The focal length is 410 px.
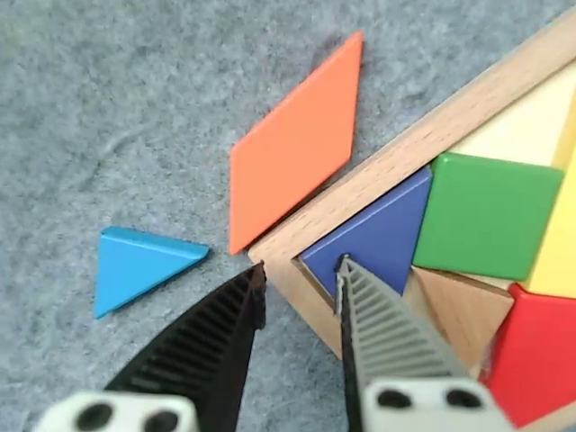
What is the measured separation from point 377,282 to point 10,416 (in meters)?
0.167

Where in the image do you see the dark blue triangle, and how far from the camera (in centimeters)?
(373, 238), 12.6 centimeters

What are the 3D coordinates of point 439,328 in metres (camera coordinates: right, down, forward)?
(0.051, 0.037, 0.136)

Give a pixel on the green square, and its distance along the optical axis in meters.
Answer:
(486,215), 0.120 meters

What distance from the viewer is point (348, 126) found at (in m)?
0.115

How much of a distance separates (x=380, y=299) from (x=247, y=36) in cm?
8.2

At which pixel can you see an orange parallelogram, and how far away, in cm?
[292,145], 11.8 cm

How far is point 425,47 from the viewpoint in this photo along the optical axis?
0.382ft

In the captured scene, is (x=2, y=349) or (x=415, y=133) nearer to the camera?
(x=415, y=133)

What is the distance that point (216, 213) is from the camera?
0.448 feet

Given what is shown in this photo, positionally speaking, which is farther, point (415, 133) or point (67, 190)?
point (67, 190)

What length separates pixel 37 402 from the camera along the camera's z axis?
0.547ft

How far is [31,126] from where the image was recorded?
130 mm

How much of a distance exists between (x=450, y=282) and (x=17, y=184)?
145 millimetres

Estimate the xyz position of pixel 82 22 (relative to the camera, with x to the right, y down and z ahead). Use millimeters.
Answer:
(-60, -57, 119)

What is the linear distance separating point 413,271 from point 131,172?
0.096 m

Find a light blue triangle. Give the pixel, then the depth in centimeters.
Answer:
(139,265), 13.3 centimeters

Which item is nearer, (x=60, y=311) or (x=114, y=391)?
(x=114, y=391)

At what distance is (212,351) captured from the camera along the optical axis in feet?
0.303

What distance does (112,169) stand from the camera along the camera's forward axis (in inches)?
5.24

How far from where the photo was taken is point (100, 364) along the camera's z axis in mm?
159
